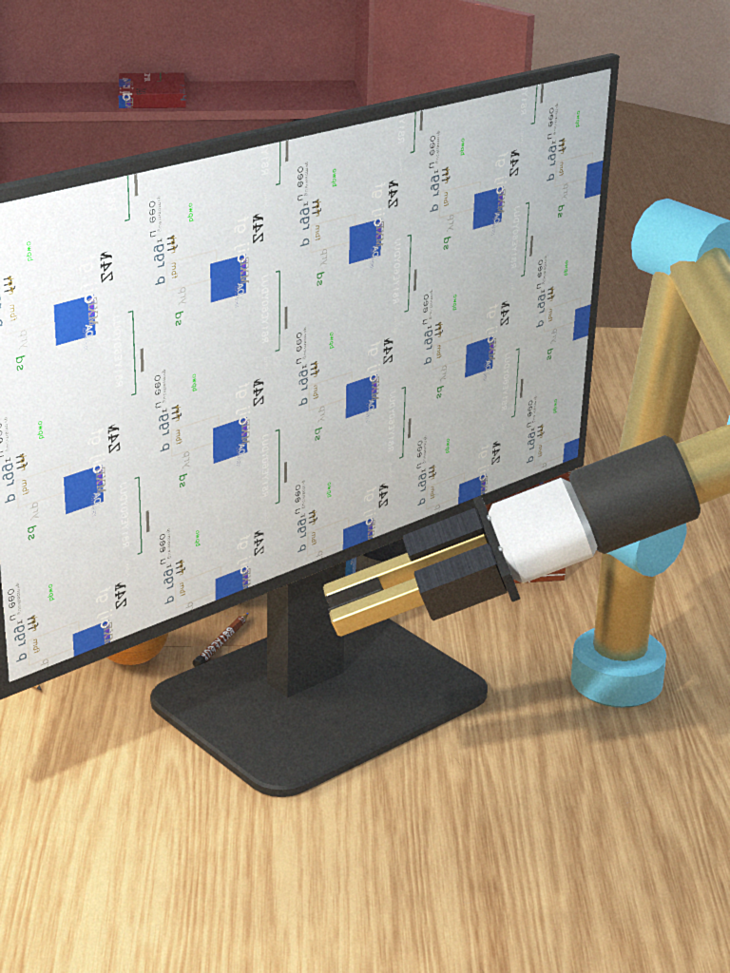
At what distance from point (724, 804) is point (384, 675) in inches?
10.97

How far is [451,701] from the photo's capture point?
54.78 inches

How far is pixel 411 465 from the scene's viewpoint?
53.96 inches

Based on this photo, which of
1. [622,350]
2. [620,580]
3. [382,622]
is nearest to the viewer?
[620,580]

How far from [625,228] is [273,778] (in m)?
3.227

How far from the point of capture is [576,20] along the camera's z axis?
532.9cm

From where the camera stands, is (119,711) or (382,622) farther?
(382,622)

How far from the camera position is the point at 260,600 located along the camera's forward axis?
153.5 cm

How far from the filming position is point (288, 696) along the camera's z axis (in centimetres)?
139.1

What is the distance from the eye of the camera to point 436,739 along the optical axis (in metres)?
1.364

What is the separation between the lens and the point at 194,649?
146.6 cm

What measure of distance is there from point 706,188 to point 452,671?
134.44 inches

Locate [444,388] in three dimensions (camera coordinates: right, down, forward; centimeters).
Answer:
(5.9, -7.3, 136.3)

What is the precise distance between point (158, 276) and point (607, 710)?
0.504 meters

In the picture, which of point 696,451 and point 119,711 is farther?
point 119,711

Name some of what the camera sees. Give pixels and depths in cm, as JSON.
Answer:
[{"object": "pencil", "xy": [220, 640], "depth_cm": 146.5}]

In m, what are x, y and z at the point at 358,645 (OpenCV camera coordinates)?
(-0.005, 0.126, 1.458)

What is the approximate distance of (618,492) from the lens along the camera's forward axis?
45.39 inches
